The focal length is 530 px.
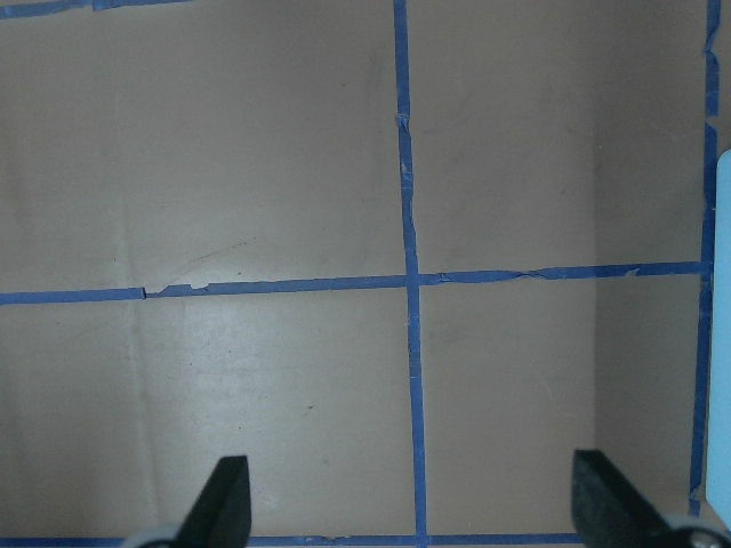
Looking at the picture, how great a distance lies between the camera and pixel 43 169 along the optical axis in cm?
45.0

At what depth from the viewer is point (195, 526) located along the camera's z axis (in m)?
0.11

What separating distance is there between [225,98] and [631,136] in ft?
1.06

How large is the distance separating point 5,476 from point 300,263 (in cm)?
35.5

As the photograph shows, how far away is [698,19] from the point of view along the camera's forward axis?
397 mm

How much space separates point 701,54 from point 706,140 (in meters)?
0.07

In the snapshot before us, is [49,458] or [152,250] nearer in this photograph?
[152,250]

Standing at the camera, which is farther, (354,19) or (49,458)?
(49,458)

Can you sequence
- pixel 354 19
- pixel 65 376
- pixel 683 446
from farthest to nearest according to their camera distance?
pixel 65 376 → pixel 683 446 → pixel 354 19

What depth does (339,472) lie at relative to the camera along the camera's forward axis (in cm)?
47.5

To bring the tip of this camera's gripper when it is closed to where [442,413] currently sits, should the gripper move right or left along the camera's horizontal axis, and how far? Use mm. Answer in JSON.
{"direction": "right", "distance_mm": 53}

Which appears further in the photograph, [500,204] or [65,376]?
[65,376]

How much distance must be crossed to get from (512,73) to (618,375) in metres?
0.26

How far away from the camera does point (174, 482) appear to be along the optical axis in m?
0.49

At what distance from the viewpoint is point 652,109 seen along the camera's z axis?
41.0 centimetres

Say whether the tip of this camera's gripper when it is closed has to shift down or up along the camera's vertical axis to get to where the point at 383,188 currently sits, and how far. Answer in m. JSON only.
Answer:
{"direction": "up", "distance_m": 0.127}

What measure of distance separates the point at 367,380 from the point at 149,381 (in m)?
0.20

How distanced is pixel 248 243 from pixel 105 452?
0.24 meters

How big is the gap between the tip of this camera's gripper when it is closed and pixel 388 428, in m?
0.32

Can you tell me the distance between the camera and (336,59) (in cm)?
42.0

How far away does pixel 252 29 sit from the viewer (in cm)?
42.1

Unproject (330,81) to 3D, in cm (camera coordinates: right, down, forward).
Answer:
(-3.0, -15.3, 42.3)

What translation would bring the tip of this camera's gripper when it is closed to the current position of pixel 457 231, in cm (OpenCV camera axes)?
(6.1, -9.3, 27.5)

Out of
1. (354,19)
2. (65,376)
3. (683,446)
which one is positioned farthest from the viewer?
(65,376)

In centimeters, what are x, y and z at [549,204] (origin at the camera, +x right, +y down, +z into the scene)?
(14.6, -5.6, 42.6)

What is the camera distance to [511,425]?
0.46 m

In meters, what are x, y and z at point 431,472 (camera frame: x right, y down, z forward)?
(0.056, 0.175, 0.469)
